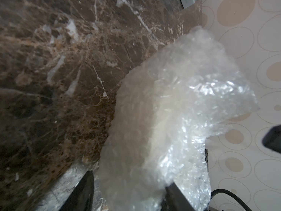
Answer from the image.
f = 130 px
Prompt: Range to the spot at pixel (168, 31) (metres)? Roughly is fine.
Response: 0.26

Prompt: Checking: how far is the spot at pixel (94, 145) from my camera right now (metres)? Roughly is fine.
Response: 0.12

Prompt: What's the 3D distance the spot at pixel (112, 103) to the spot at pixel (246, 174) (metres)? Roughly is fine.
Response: 0.67

